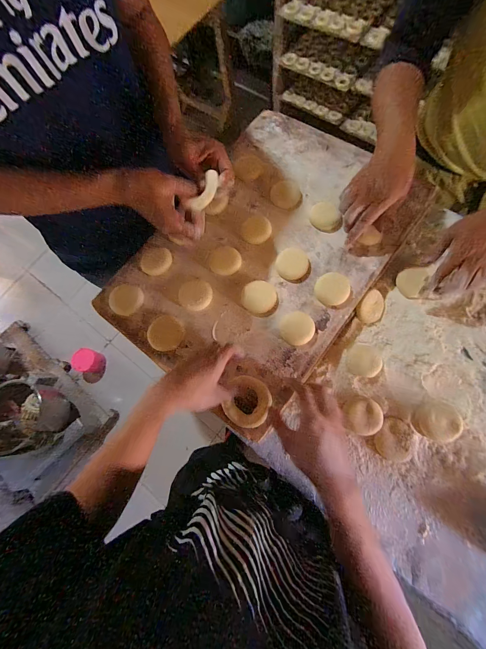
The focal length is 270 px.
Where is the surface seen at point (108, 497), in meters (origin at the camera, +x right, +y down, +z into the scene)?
(-0.178, 0.228, 0.360)

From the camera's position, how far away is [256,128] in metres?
0.635

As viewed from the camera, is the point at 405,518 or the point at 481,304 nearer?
the point at 405,518

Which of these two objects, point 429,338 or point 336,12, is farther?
point 336,12

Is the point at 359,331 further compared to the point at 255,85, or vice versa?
the point at 255,85

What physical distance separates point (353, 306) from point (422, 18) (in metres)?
0.506

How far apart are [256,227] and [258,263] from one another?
0.083 m

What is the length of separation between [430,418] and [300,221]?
427mm

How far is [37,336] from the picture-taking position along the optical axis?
1554 millimetres

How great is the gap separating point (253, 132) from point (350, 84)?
46.26 inches

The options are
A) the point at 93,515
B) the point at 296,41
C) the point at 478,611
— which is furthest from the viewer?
the point at 296,41

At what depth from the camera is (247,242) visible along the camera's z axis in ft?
1.804

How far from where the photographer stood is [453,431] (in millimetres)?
449

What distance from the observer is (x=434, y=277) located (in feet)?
1.570

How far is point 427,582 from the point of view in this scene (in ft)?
1.351

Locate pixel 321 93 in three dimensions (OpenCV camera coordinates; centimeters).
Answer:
(43.4, -127.9, 151.0)

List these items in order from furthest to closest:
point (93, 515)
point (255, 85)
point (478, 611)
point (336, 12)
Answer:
point (255, 85), point (336, 12), point (478, 611), point (93, 515)

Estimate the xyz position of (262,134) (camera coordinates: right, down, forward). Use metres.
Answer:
(0.046, -0.442, 0.633)

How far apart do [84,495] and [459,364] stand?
24.34 inches

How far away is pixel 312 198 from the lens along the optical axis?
55.8 cm

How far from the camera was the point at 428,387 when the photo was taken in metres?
0.478

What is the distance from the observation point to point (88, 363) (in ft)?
4.726

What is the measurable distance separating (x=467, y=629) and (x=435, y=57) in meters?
0.919
